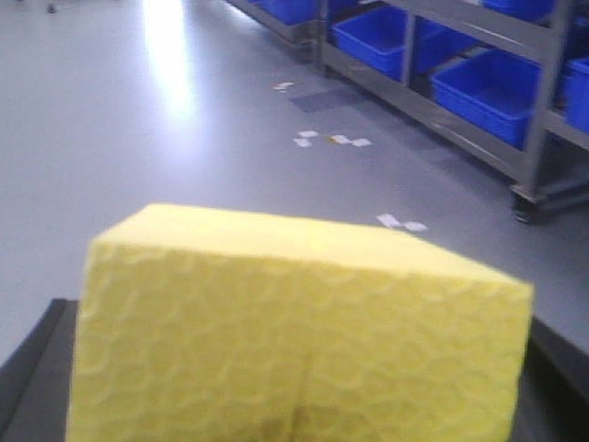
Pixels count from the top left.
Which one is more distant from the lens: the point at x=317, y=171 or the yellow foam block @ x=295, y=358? the point at x=317, y=171
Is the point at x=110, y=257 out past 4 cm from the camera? yes
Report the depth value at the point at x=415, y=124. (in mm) approx. 2473 mm
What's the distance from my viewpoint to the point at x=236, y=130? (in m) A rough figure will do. approx. 2.43 m
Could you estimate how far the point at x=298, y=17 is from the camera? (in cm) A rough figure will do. approx. 284 cm
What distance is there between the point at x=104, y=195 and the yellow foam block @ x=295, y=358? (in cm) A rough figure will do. approx. 207 cm
